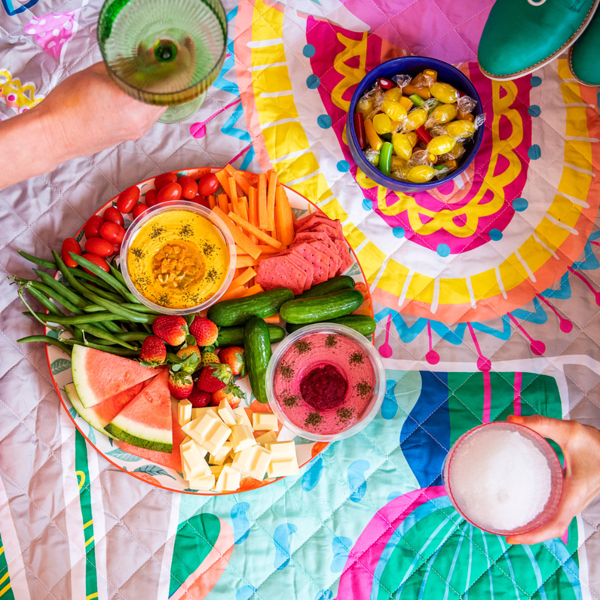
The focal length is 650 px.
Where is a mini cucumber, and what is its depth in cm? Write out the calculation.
Pixel: (257, 356)
Edge pixels: (255, 317), (260, 401)
Size in pixels = √((260 − 255)² + (401 − 317)²) = 84 px
Physical size ≈ 8.2 cm
Distance = focal length × physical size ÷ size in pixels = 650 × 8.2 ÷ 84 = 63.5 cm
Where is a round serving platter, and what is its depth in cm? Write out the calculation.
Pixel: (249, 402)
Edge pixels: (122, 470), (302, 196)
Size in pixels = √((302 − 122)² + (470 − 196)²) = 328 px
Physical size ≈ 31.6 cm
Distance = focal length × physical size ÷ size in pixels = 650 × 31.6 ÷ 328 = 62.6 cm
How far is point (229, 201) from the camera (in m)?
0.678
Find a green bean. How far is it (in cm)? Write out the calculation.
Pixel: (99, 299)
Edge pixels: (52, 254), (150, 322)
Size in pixels = √((150 − 52)² + (322 − 254)²) = 119 px
Physical size ≈ 11.6 cm
Distance = focal length × physical size ÷ size in pixels = 650 × 11.6 ÷ 119 = 63.4 cm
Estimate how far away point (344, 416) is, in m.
0.637
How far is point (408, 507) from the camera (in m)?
0.653
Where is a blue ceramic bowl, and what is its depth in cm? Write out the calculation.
Pixel: (413, 71)
Edge pixels: (385, 187), (435, 59)
Size in pixels = √((435 − 385)² + (187 − 59)²) = 137 px
Physical size ≈ 14.3 cm
Distance = focal length × physical size ÷ size in pixels = 650 × 14.3 ÷ 137 = 67.8 cm
